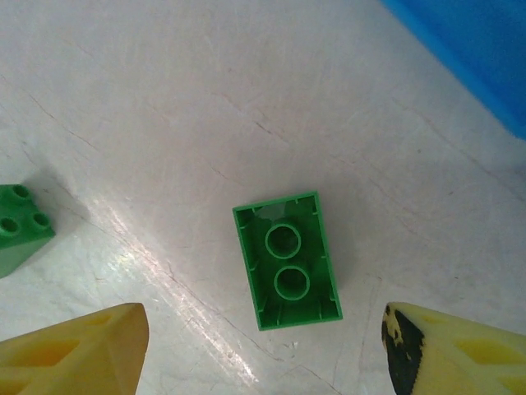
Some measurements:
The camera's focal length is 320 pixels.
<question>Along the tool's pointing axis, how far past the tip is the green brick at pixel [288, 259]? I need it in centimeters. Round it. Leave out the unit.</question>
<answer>4</answer>
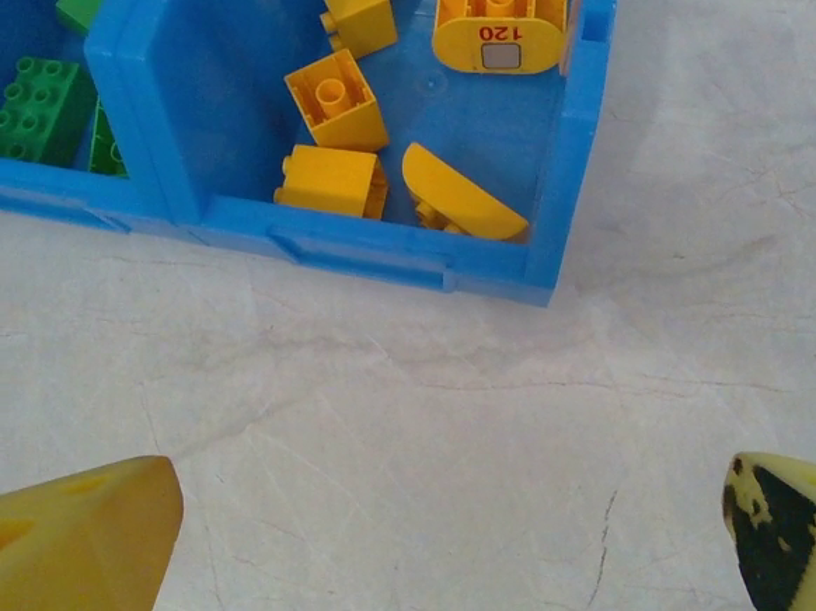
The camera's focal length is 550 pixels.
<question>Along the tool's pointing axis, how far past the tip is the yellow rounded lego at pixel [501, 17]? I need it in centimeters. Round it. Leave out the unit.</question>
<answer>20</answer>
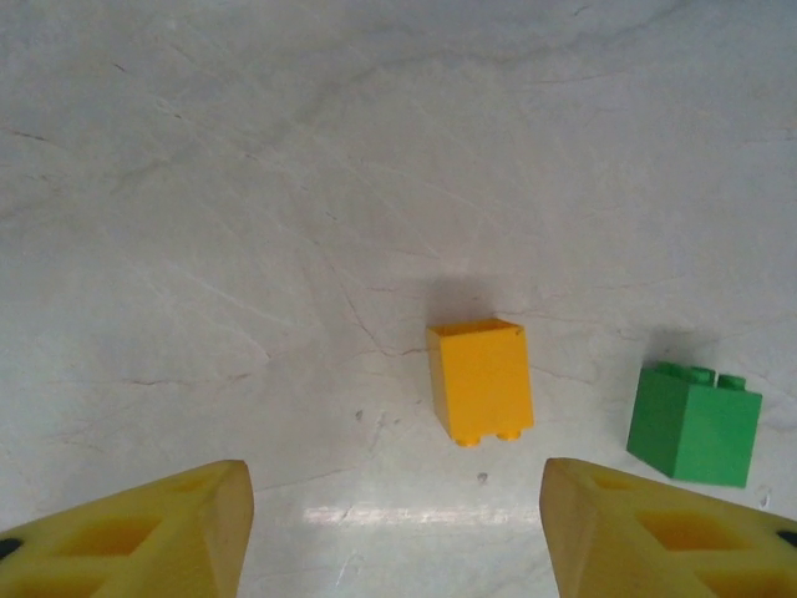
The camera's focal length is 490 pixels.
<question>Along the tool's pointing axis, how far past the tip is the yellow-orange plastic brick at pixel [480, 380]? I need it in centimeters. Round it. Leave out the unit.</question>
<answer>8</answer>
